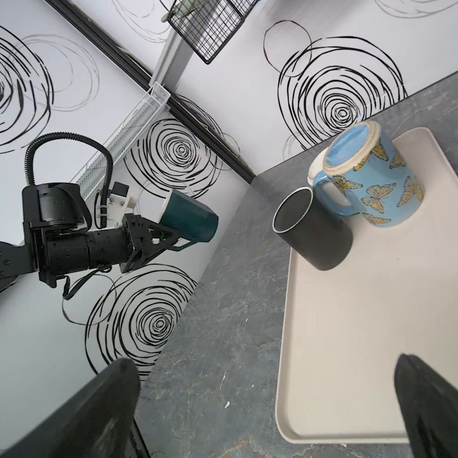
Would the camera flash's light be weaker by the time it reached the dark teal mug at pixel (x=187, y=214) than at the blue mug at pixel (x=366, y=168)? yes
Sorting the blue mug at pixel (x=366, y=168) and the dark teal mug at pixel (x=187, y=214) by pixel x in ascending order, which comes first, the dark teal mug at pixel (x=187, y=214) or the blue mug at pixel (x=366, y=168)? the dark teal mug
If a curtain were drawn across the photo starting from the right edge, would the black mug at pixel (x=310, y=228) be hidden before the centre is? yes
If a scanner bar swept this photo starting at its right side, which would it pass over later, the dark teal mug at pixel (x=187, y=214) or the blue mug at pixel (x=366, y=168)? the dark teal mug
